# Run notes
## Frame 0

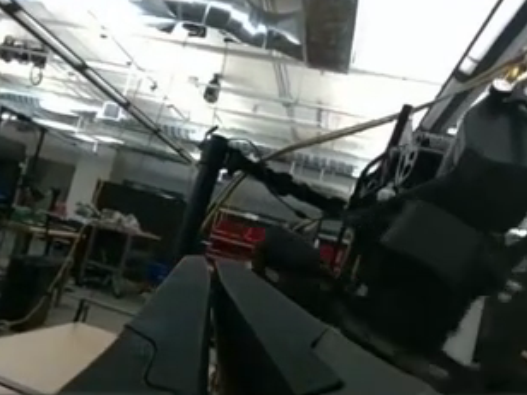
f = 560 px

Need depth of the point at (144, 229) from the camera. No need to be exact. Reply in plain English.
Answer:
Its depth is about 17 ft.
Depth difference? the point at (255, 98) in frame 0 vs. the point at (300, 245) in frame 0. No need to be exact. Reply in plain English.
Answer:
Approximately 17 ft.
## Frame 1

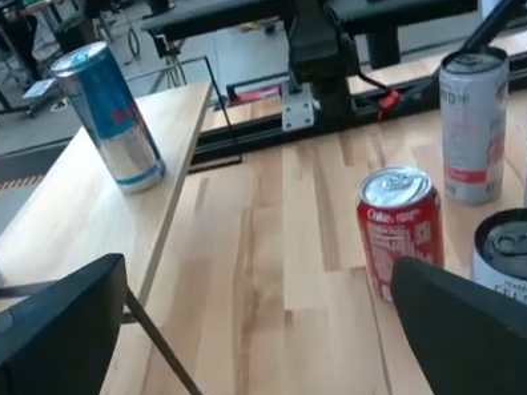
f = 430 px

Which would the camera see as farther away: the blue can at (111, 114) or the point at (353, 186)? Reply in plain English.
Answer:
The point at (353, 186) is further away.
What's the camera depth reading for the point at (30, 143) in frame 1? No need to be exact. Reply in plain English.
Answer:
11 ft.
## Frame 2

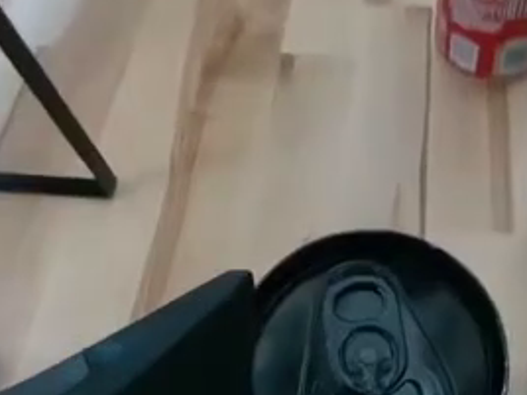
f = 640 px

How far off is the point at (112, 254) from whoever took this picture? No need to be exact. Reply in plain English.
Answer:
Close to 1 ft.
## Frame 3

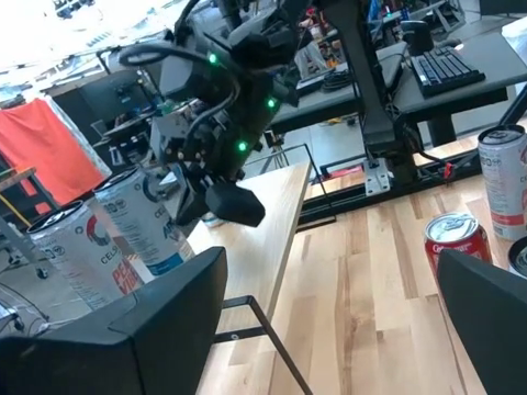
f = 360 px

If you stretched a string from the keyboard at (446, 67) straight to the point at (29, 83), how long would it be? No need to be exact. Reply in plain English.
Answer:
roughly 18 ft
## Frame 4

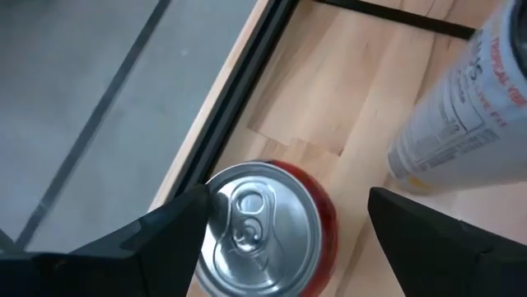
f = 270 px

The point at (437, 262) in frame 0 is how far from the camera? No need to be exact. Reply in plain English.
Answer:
The camera is 1 ft from the point at (437, 262) in frame 0.
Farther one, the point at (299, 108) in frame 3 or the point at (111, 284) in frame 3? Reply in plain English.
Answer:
The point at (299, 108) in frame 3 is further away.
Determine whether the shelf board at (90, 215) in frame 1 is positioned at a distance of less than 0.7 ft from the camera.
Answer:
nope
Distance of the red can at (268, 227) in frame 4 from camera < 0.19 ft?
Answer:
nope
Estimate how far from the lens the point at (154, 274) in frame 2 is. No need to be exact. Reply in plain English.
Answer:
1 ft, roughly.
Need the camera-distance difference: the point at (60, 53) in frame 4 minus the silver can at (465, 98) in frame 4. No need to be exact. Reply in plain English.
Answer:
The point at (60, 53) in frame 4 is farther by 4 ft.
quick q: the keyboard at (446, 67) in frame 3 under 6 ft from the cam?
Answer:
yep
